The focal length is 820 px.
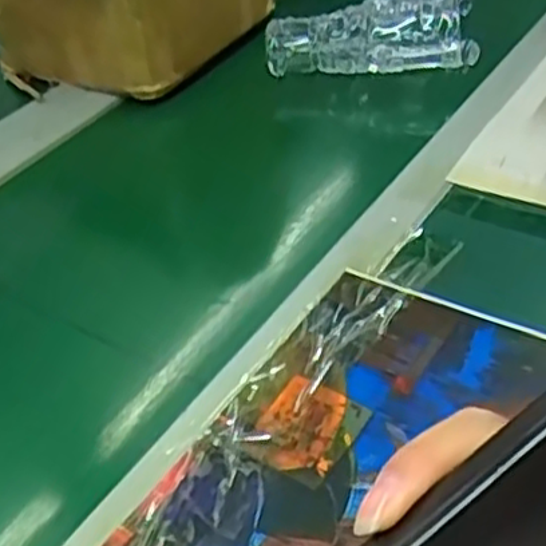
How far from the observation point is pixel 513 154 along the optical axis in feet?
2.02

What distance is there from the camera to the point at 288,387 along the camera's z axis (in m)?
0.47

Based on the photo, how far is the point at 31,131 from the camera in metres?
0.77

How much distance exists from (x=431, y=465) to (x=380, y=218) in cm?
39.1

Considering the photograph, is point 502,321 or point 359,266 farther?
point 359,266

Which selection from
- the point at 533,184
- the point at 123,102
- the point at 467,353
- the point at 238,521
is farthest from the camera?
the point at 123,102

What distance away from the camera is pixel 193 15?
77.7 cm

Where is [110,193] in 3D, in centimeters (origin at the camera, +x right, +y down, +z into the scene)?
(-17.0, -8.4, 85.4)

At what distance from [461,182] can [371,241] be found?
0.09 meters

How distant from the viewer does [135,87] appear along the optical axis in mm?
762

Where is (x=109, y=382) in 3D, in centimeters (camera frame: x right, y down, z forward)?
(-18.8, 12.4, 95.1)

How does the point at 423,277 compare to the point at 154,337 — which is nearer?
the point at 423,277

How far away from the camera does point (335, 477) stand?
1.384 ft

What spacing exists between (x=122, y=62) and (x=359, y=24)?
22.0cm

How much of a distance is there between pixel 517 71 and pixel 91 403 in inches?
23.05

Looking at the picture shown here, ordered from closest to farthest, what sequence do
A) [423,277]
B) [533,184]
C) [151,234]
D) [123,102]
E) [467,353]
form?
[467,353] → [423,277] → [533,184] → [123,102] → [151,234]

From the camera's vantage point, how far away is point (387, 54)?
71.5 centimetres

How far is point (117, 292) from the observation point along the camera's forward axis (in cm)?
92.8

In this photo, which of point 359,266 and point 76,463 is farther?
point 76,463

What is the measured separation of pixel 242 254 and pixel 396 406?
0.55 m

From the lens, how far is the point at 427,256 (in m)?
0.54

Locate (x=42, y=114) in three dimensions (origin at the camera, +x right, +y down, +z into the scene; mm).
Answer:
(-224, -154, 787)

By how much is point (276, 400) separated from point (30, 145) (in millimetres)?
406
